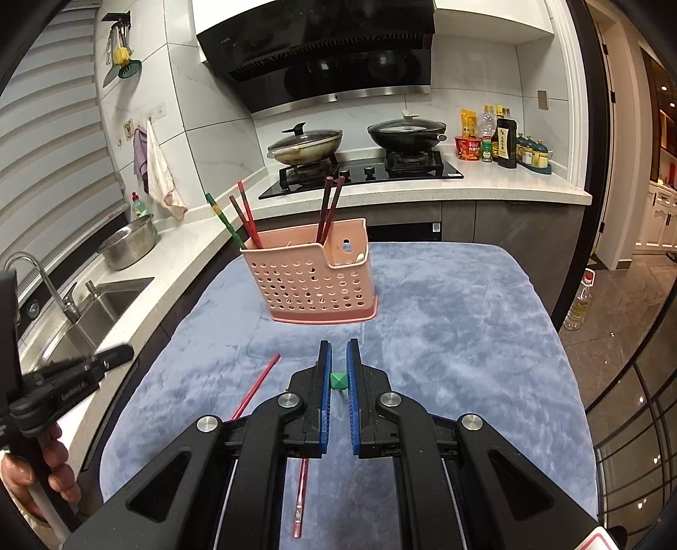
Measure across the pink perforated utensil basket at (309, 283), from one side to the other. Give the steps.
True size ≈ 15.7 cm
Edges: (302, 226), (315, 323)
Size in pixels = √((315 − 302)² + (323 − 226)²) = 98 px
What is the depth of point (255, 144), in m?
1.197
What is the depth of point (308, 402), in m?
0.077
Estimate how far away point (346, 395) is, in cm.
30.2
